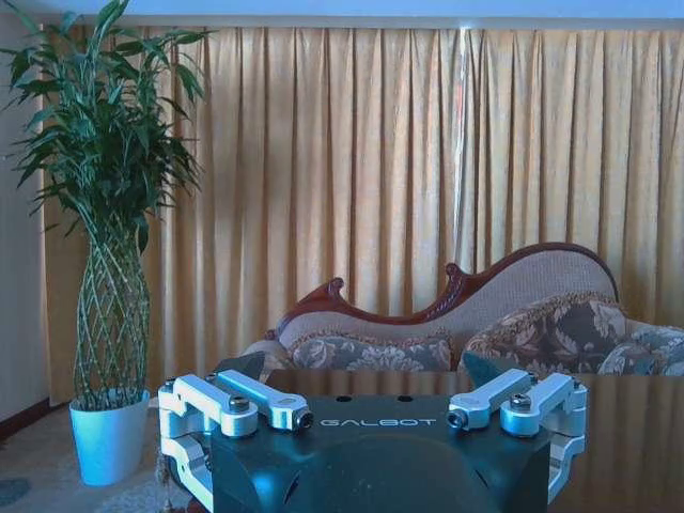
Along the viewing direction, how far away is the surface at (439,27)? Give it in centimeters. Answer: 249.3 cm
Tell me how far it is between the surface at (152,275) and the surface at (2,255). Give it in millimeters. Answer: 757 mm
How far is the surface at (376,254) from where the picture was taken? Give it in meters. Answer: 2.576 m
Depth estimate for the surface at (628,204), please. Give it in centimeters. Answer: 259.9 cm
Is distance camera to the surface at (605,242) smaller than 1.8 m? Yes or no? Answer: no
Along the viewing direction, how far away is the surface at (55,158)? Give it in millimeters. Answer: 1859 mm
